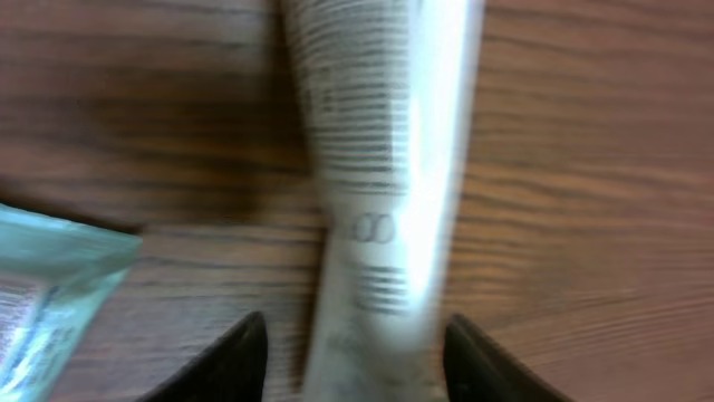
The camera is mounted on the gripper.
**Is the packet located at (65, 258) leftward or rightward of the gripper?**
left

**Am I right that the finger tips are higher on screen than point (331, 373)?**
yes

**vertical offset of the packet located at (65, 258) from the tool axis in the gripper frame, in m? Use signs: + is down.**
-0.015

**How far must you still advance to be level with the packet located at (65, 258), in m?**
0.011

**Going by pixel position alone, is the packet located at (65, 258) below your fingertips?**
no

